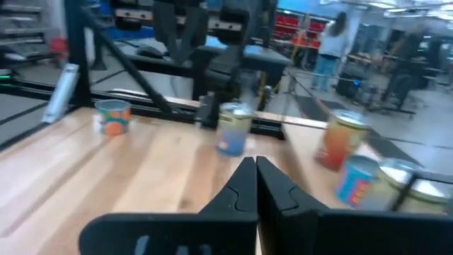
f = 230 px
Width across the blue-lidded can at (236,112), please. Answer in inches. 2.5 in
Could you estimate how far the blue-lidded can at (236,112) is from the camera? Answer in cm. Estimated at 46.6 cm.
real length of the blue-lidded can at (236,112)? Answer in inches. It comes to about 4.5 in.
